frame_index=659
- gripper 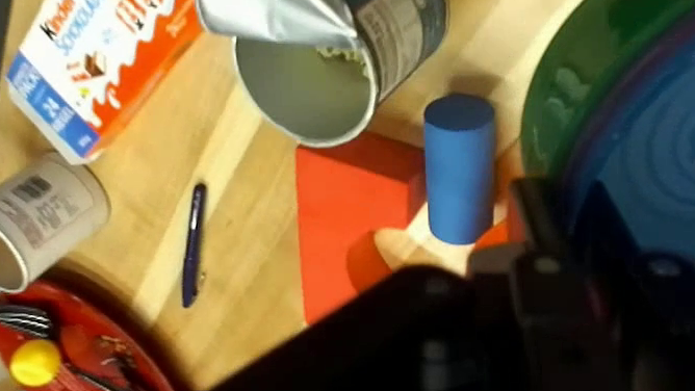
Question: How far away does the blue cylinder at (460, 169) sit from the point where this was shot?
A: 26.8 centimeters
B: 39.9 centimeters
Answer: B: 39.9 centimeters

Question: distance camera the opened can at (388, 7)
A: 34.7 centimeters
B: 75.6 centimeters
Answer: A: 34.7 centimeters

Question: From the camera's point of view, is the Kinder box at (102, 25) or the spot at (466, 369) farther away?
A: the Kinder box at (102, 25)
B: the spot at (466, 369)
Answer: A: the Kinder box at (102, 25)

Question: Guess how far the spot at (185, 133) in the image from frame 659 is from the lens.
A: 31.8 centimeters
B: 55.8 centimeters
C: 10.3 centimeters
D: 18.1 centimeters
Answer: B: 55.8 centimeters

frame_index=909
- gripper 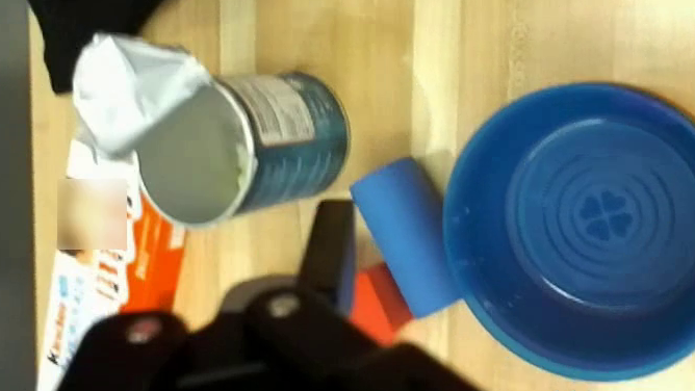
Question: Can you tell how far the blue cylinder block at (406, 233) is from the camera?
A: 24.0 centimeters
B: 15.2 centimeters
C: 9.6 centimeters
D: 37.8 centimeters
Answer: D: 37.8 centimeters

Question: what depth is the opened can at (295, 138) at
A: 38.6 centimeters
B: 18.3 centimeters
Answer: A: 38.6 centimeters

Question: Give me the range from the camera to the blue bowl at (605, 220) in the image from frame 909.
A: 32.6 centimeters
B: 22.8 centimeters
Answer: A: 32.6 centimeters

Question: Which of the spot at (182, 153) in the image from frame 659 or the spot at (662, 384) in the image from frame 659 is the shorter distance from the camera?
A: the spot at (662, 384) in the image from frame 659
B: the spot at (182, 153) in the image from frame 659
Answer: A: the spot at (662, 384) in the image from frame 659

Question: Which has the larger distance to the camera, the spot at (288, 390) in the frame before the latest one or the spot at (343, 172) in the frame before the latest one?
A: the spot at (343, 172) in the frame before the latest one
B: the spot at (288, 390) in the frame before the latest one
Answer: A: the spot at (343, 172) in the frame before the latest one

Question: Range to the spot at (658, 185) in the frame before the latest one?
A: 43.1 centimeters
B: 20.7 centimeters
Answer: B: 20.7 centimeters

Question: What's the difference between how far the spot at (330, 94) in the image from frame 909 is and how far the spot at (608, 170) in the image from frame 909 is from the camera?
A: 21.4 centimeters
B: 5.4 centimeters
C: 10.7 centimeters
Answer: C: 10.7 centimeters

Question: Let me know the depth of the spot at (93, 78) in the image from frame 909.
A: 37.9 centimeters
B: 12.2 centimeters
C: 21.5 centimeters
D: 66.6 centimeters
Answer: A: 37.9 centimeters

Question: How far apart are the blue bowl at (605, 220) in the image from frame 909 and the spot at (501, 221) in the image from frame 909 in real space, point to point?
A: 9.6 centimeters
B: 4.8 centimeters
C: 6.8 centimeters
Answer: B: 4.8 centimeters

